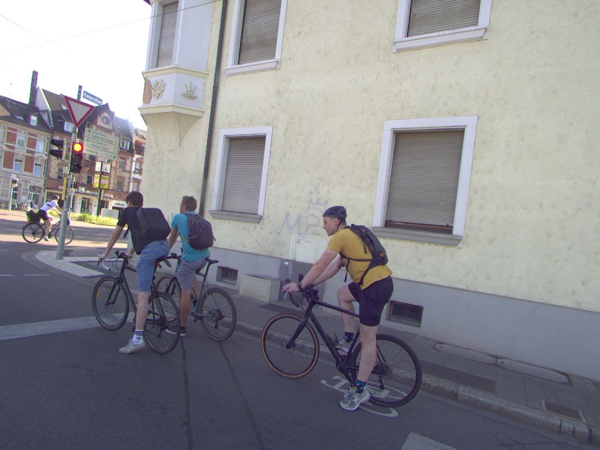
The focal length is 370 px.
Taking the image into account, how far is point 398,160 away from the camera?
6.96 m

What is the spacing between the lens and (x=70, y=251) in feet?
38.4

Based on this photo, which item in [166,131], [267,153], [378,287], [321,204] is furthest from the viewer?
[166,131]

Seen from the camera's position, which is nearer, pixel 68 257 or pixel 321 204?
pixel 321 204

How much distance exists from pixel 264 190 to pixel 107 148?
5.70 meters

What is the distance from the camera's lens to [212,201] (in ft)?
29.1

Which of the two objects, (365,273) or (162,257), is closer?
(365,273)

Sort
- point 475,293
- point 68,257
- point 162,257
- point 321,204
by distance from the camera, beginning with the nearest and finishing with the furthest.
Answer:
point 162,257, point 475,293, point 321,204, point 68,257

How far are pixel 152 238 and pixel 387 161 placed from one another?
445 centimetres

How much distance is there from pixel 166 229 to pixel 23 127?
59598 millimetres

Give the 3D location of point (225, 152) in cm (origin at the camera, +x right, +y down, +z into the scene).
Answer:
(-180, -167, 884)

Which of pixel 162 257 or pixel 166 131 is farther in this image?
pixel 166 131

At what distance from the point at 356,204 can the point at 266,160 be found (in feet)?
7.56

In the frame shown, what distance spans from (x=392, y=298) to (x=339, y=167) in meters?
4.20

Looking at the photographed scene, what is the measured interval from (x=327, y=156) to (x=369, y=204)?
130 cm

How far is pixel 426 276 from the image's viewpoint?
6.43 metres

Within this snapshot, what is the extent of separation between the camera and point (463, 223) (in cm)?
620

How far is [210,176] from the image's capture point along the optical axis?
896 centimetres

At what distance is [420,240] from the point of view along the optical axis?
21.1ft

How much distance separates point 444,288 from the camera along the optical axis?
6214 millimetres

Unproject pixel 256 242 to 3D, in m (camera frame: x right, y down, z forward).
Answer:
(-0.97, 0.38, 8.15)

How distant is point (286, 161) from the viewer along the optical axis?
7912 millimetres

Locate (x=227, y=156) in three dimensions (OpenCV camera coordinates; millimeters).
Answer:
(-1765, -1587, 8887)
